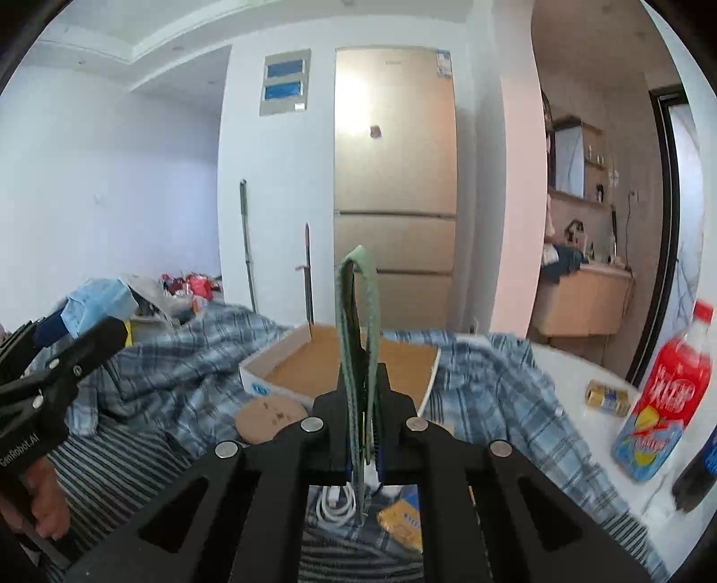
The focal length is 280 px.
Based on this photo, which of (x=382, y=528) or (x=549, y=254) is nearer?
(x=382, y=528)

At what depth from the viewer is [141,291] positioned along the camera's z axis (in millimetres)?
443

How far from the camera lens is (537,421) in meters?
0.25

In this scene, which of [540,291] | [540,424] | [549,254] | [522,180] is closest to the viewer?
[540,424]

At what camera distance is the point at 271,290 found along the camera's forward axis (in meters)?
1.82

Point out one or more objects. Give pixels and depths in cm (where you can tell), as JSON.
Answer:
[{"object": "plaid shirt", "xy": [493, 386], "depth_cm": 35.3}, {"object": "folded green cloth", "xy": [359, 314]}]

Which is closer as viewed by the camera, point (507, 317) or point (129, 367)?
point (129, 367)

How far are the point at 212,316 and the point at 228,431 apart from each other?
1.013 feet

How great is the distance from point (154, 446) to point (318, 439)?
252mm

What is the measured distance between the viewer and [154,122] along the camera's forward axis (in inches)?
76.29

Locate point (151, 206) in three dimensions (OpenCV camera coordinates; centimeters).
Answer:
(-227.0, -102.6, 228.7)

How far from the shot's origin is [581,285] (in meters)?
1.12

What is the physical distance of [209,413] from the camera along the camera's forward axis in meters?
0.30

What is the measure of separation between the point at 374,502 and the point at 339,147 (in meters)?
1.17

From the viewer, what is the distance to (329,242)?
5.496ft

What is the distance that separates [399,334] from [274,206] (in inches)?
55.54

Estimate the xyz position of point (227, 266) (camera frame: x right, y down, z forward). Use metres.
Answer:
(-0.921, -0.237, 1.799)

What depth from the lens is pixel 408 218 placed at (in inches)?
43.16
